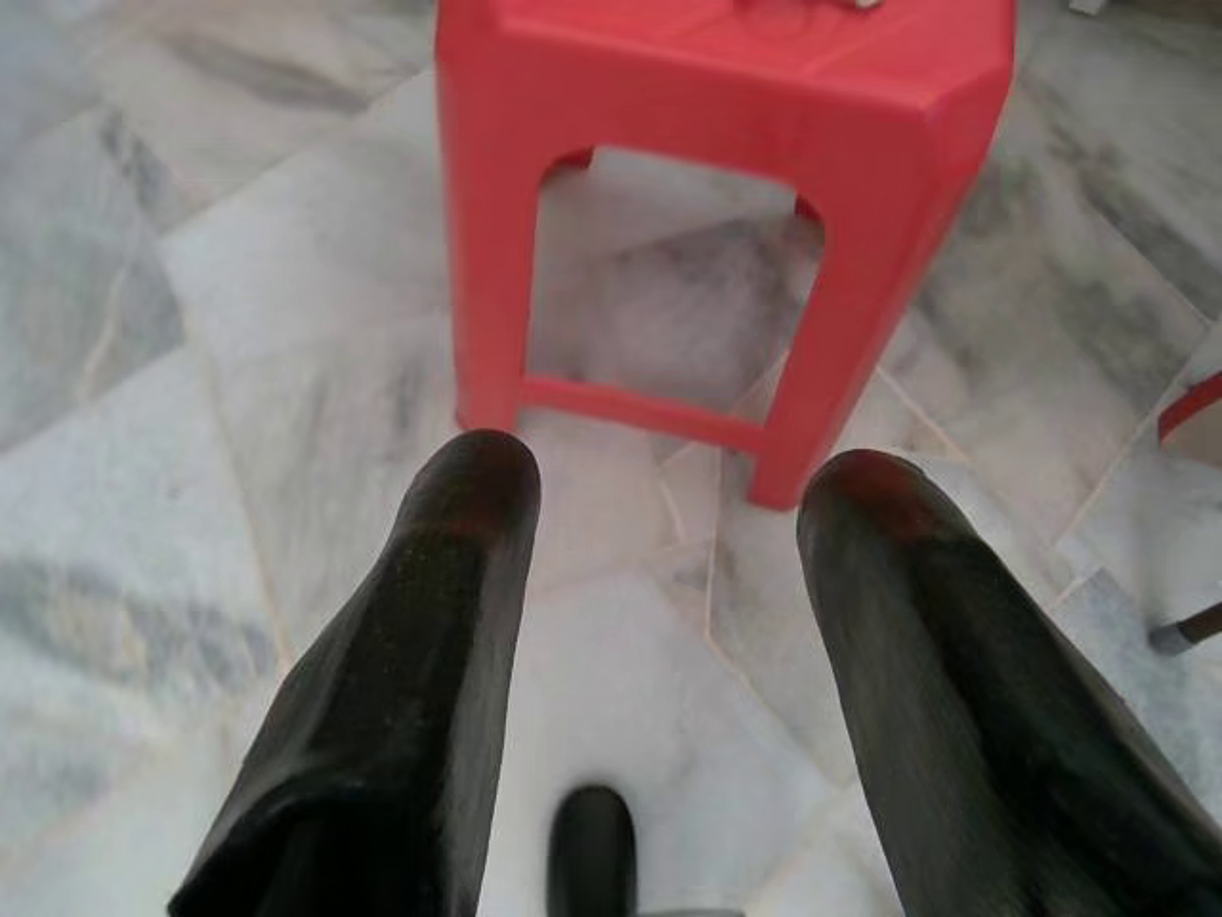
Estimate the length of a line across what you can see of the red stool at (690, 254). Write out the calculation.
Real size ≈ 28.3 cm
Endpoints: (451, 254), (932, 254)
Size in the image = 932 - 451 = 481 px
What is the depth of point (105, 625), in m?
0.668
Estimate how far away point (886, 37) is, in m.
0.344
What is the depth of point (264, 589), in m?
0.683
